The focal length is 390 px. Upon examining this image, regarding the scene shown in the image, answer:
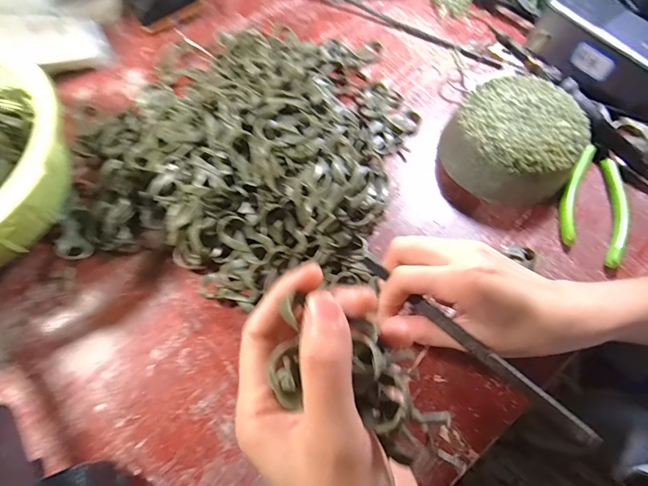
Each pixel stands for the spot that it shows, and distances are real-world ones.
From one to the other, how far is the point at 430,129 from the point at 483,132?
0.06m

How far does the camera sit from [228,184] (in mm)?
292

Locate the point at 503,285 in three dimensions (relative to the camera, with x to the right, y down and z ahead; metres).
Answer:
(0.099, 0.023, 0.213)

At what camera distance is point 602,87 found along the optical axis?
372 mm

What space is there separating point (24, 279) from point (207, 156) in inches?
6.55

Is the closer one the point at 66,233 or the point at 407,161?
the point at 66,233

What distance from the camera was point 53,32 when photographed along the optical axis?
36.7cm

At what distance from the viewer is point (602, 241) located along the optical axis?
12.41 inches

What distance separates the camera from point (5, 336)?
273mm

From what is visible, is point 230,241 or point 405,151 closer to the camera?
point 230,241

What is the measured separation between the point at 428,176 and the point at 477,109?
0.212ft

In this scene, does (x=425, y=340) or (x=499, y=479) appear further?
(x=499, y=479)

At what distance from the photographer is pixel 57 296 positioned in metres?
0.29

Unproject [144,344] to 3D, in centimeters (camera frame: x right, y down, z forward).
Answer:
(-12.7, 7.2, 27.4)

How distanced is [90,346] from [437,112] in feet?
1.15

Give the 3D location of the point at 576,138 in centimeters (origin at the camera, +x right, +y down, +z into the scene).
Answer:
(19.6, -8.1, 30.5)

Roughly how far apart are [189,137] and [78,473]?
233 millimetres

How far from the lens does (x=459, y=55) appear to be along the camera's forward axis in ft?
1.33

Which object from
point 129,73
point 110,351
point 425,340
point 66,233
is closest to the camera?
point 425,340

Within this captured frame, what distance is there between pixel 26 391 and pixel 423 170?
34.1 centimetres

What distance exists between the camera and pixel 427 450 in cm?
24.7

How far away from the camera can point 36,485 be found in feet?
0.62

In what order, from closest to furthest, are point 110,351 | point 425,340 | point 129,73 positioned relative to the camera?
point 425,340
point 110,351
point 129,73
